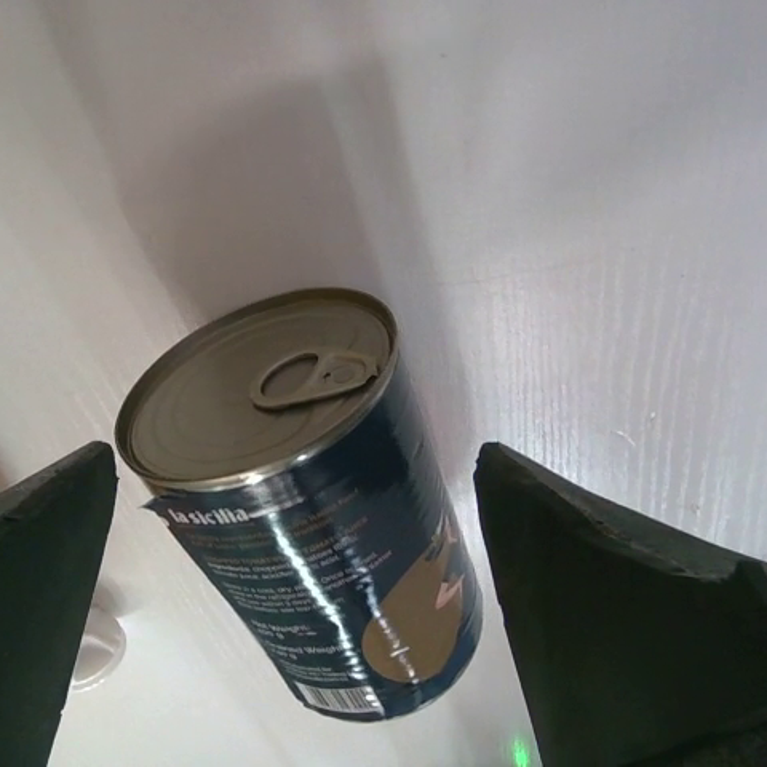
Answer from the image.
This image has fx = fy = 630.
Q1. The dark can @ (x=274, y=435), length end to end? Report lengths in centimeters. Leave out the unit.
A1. 12.6

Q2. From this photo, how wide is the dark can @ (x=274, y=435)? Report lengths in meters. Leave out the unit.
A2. 0.067

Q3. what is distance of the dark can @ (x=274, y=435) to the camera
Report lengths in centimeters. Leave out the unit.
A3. 14.1

